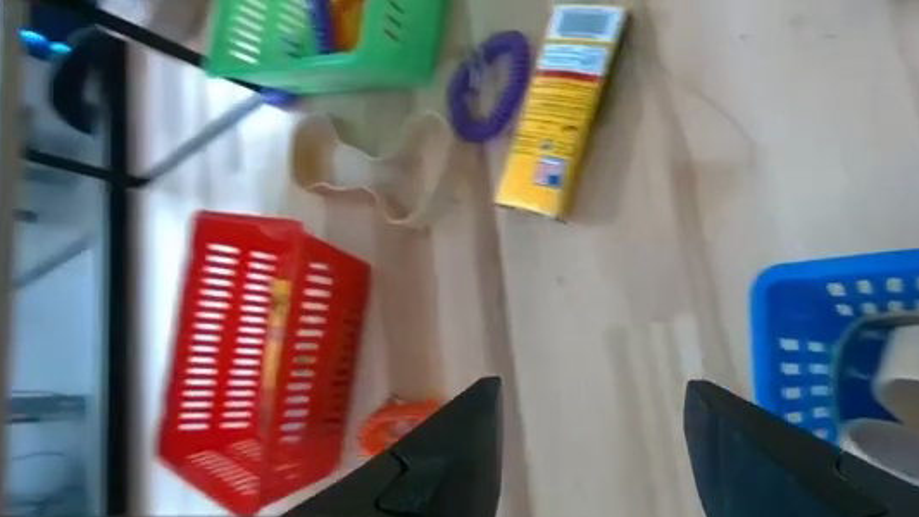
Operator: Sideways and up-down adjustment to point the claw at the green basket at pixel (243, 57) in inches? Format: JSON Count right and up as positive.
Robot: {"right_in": -7.8, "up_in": 3.5}
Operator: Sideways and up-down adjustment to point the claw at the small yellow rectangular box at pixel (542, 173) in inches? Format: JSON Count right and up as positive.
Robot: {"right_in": -0.4, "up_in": 1.2}
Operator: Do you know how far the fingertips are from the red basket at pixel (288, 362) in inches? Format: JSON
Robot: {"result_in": 8.6}
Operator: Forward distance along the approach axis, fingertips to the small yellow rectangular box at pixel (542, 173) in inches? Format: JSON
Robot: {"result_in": 6.2}
